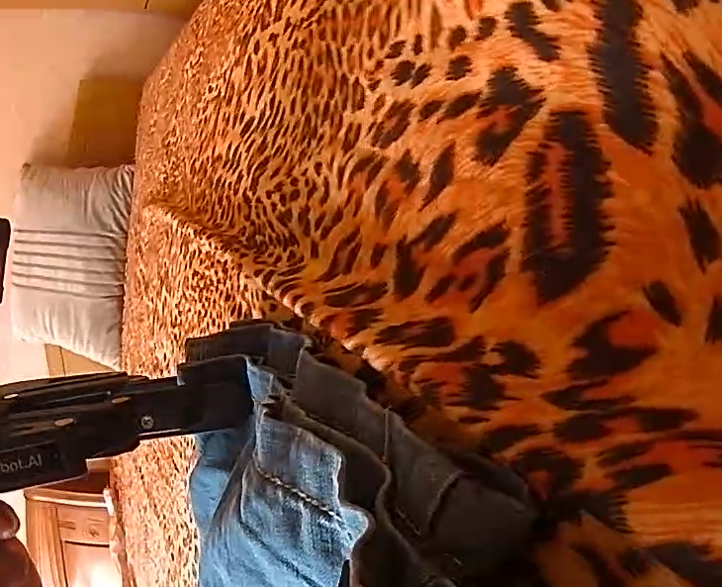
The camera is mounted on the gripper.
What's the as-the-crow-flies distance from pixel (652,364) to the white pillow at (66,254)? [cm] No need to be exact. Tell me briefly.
152 centimetres or so.
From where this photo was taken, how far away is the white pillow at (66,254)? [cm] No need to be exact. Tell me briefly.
Roughly 139 centimetres from the viewpoint.
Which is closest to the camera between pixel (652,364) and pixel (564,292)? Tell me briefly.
Closer: pixel (652,364)
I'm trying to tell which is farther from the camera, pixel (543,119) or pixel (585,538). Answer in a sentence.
That would be pixel (543,119).
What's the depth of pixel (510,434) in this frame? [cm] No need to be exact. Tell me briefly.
About 10 centimetres from the camera.
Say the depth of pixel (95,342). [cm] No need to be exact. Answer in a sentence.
I'd say 144 centimetres.
